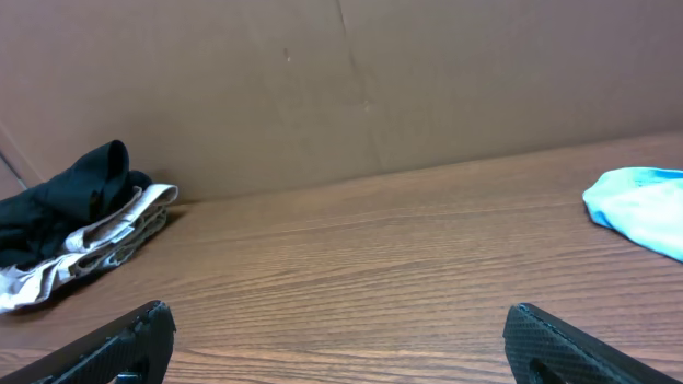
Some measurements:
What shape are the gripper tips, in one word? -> Pointed
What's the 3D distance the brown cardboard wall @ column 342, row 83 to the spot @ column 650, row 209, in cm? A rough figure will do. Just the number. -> 43
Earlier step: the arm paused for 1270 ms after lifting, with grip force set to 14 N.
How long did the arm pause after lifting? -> The arm paused for 1270 ms.
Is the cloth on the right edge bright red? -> No, the cloth on the right edge is pale blue.
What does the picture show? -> A wood-grain surface with a pile of dark and pale fabric on the left, a light-coloured cloth on the right, a plain brown wall behind and two black gripper tips in front.
